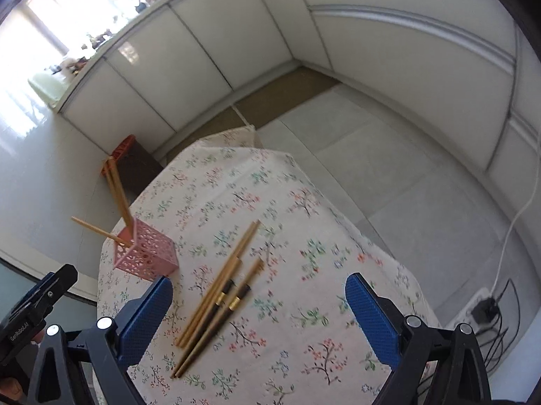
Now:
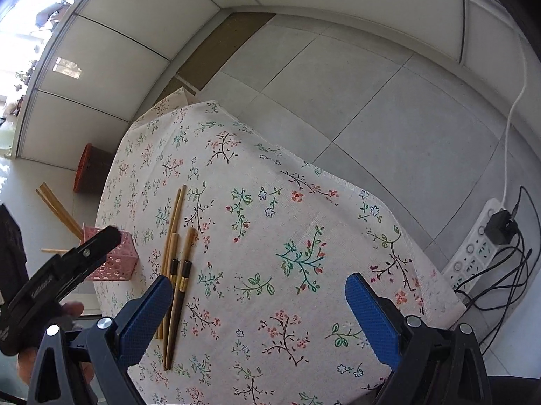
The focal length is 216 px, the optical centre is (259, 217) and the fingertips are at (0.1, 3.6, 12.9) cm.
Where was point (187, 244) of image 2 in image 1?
[251, 272]
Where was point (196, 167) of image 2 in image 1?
[275, 210]
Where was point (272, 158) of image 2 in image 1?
[342, 224]
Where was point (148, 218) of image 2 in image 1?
[204, 235]
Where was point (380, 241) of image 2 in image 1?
[406, 301]
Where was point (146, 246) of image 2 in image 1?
[194, 259]
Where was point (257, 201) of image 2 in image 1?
[330, 254]
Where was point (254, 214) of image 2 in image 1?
[325, 263]
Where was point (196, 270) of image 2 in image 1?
[253, 295]
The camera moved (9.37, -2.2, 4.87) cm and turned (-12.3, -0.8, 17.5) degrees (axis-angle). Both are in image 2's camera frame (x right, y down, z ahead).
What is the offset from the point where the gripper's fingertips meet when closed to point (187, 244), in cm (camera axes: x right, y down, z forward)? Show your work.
Same point in image 1: (251, 272)
Lens distortion: small
Corrected for the turn = (251, 272) rotated by (12.3, 0.8, -17.5) degrees = (264, 225)
Disparity in x = 264 - 187 = 77 px
Pixels from centre = 264 - 259 = 5 px
Depth = (focal length * move right - pixels from centre * move ahead) / disparity = (216 * 9.37 - 5 * 4.87) / 77 = (2023.92 - 24.35) / 77 = 1999.57 / 77 = 26.0 cm
Right of the camera ≈ -9.0 cm
Down from the camera ≈ 3.4 cm
Offset = (right, down, depth) - fingertips = (-9.0, 3.4, 26.0) - (0.1, 3.6, 12.9) = (-9.1, -0.2, 13.1) cm
Would the fingertips close on that exact spot? no
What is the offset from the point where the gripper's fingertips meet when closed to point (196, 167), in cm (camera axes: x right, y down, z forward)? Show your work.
Same point in image 1: (275, 210)
Lens distortion: small
Corrected for the turn = (275, 210) rotated by (12.3, 0.8, -17.5) degrees = (268, 158)
Disparity in x = 268 - 196 = 72 px
Pixels from centre = 268 - 259 = 9 px
Depth = (focal length * move right - pixels from centre * move ahead) / disparity = (216 * 9.37 - 9 * 4.87) / 72 = (2023.92 - 43.83) / 72 = 1980.09 / 72 = 27.5 cm
Right of the camera ≈ -8.4 cm
Down from the camera ≈ -6.6 cm
Offset = (right, down, depth) - fingertips = (-8.4, -6.6, 27.5) - (0.1, 3.6, 12.9) = (-8.5, -10.2, 14.6) cm
Would the fingertips close on that exact spot? no
